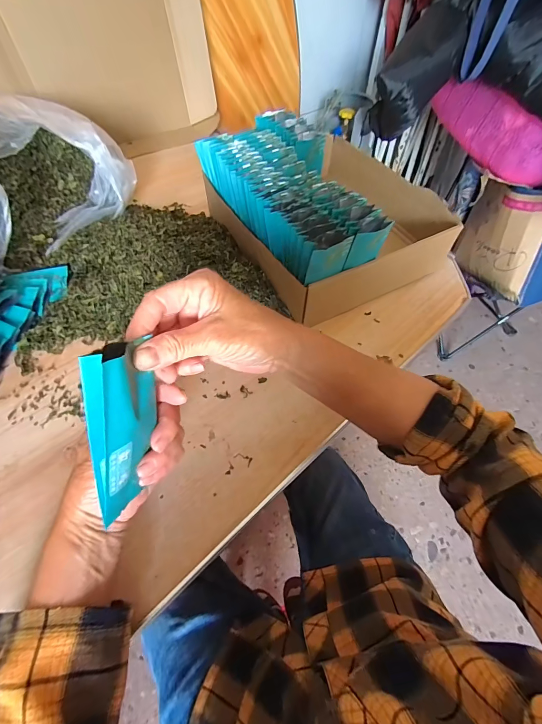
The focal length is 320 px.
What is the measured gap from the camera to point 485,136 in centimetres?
83.1

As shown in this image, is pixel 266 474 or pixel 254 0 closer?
pixel 266 474

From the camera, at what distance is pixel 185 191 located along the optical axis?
0.643 m

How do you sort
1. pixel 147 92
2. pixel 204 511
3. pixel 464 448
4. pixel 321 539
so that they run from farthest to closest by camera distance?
pixel 147 92 → pixel 321 539 → pixel 204 511 → pixel 464 448

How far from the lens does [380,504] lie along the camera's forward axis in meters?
1.045

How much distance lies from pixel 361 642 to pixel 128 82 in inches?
42.35

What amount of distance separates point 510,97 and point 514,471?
934 mm

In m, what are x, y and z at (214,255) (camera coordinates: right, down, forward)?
(-0.077, -0.145, 0.442)

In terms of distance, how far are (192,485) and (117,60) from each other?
0.893m

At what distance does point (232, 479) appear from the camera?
1.110 ft

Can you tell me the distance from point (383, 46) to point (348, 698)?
1.729 m

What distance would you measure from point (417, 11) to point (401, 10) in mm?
108

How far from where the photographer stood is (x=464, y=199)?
112.8 cm

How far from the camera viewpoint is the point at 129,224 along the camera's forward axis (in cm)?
46.8

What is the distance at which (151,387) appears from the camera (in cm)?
23.7

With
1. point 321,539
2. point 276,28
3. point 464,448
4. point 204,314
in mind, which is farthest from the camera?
point 276,28

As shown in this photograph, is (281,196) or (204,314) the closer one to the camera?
(204,314)

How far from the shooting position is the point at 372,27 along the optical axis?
1.216 meters

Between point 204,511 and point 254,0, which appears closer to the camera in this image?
point 204,511

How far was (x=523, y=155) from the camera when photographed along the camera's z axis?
2.568 feet

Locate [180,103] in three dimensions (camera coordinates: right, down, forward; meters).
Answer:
(-0.220, -0.629, 0.789)

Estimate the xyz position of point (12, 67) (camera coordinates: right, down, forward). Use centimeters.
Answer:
(-48.7, -55.4, 61.0)

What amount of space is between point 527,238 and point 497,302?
0.882ft
